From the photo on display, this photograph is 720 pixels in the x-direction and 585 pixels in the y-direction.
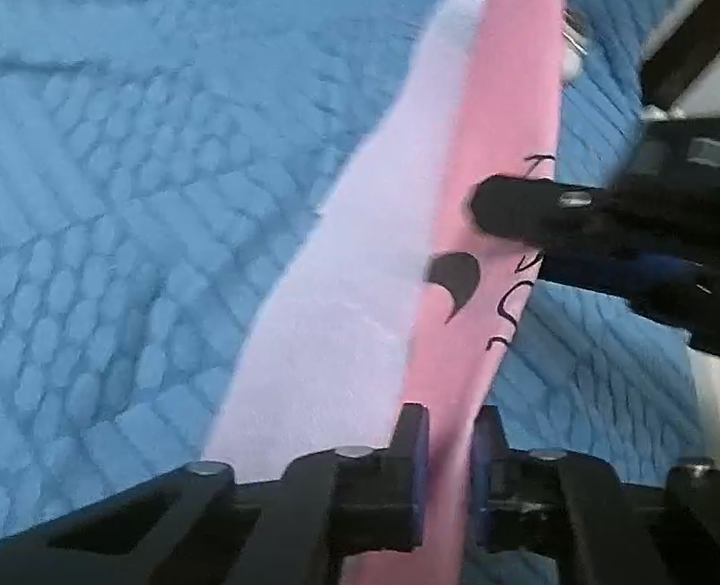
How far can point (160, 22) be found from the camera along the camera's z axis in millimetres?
243

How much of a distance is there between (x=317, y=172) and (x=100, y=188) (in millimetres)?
78

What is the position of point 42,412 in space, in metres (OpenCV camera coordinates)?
(-0.084, 0.031, 0.161)

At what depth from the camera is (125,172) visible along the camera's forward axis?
0.21 metres

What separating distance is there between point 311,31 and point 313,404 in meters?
0.17

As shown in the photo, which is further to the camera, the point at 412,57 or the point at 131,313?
the point at 412,57

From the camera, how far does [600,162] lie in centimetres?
32.2

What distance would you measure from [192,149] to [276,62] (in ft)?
0.20

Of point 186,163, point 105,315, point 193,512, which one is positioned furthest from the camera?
point 186,163

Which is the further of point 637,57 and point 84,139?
point 637,57

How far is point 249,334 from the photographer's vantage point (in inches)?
7.73

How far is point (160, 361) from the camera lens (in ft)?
0.59

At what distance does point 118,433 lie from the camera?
0.17 metres

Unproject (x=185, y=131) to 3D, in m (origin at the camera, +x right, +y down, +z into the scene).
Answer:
(-0.061, -0.055, 0.224)

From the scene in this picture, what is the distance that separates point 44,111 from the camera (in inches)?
7.99

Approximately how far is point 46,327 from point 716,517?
0.543ft

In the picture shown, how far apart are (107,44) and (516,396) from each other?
19.6 cm

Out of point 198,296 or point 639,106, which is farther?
point 639,106

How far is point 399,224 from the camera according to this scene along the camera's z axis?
22.7 centimetres

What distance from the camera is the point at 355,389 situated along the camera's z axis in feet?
0.61

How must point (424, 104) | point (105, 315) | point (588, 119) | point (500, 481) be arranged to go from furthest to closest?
point (588, 119)
point (424, 104)
point (105, 315)
point (500, 481)

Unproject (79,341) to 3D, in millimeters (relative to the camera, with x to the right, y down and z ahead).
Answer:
(-78, 14, 175)

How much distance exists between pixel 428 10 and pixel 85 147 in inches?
7.84
